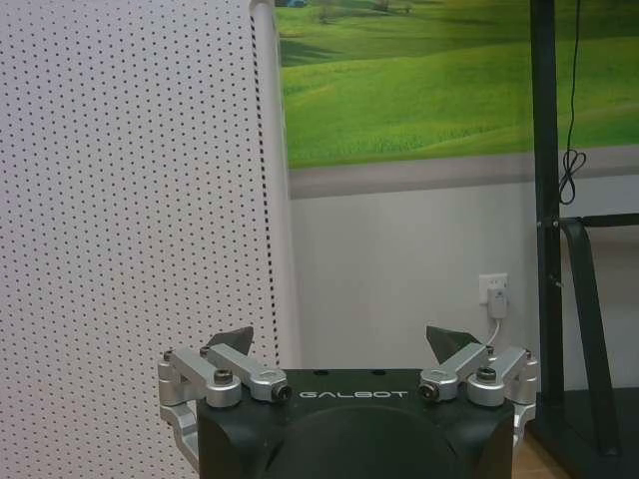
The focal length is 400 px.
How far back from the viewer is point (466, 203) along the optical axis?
3.675 feet

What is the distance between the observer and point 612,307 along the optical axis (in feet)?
3.766

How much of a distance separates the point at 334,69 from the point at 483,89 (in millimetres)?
421

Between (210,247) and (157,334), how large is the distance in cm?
16.9

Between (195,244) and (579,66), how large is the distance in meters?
1.155

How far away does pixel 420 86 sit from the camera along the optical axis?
1.096m

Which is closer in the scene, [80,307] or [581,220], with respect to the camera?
[80,307]

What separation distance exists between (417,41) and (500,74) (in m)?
0.251

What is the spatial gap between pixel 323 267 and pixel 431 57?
66.3 centimetres

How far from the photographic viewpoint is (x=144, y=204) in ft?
2.067

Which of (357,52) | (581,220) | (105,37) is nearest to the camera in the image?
(105,37)

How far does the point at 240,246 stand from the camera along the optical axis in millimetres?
638

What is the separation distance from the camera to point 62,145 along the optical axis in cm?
62.2

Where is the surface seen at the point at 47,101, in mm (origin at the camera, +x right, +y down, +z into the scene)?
(-432, -229, 617)

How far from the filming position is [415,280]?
113.6 centimetres

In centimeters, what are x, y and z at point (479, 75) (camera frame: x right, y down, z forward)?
(44.6, -47.8, 109.5)

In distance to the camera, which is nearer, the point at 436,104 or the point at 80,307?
the point at 80,307

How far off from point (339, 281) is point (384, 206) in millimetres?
252

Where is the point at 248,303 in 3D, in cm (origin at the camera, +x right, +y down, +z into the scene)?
(-11.9, 9.5, 64.5)

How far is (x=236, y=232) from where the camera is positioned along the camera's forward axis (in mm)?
636

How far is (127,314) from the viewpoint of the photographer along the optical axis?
0.642 meters

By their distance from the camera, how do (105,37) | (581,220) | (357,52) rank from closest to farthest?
(105,37) < (581,220) < (357,52)

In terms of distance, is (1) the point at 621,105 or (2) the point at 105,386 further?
(1) the point at 621,105
